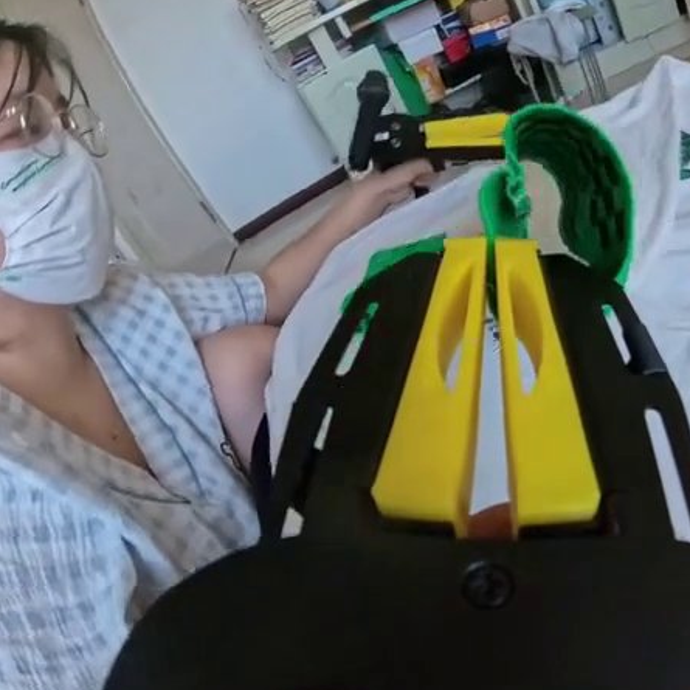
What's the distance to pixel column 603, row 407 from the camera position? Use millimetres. 66 mm
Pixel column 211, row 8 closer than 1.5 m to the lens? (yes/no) no
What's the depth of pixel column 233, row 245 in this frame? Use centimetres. 304.6 cm
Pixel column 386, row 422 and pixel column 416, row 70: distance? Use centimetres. 244.5 cm
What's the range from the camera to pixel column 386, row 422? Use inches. 3.0 in
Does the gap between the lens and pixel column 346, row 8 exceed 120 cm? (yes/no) yes
